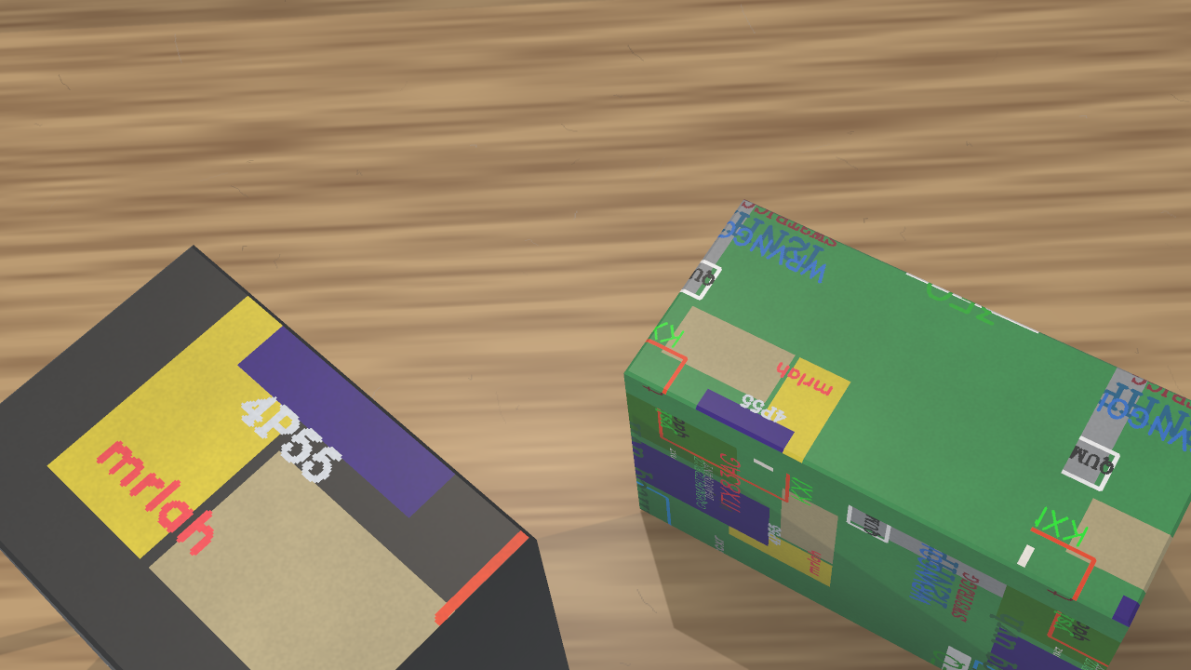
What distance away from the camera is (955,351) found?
0.385 meters

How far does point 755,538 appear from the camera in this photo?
423 mm

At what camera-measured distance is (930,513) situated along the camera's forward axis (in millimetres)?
364

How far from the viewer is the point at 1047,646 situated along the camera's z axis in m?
0.378

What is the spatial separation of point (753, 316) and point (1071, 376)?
74 millimetres

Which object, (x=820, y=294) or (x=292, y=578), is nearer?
(x=292, y=578)

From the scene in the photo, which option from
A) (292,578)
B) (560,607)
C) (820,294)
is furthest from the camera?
(560,607)

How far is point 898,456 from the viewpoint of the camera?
1.221 feet

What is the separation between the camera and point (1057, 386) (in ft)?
1.241

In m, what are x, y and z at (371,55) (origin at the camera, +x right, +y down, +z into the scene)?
(-0.073, -0.091, 0.544)

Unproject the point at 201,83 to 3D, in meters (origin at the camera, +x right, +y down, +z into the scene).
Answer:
(-0.128, -0.082, 0.543)

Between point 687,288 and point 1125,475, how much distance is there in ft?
0.355

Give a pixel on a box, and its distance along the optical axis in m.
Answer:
[905, 452], 0.372 m

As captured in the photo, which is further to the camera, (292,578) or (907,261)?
(907,261)

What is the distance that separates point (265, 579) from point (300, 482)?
18 millimetres

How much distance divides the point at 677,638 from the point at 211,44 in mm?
258

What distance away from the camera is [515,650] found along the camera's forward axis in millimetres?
297

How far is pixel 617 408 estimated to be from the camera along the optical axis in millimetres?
469
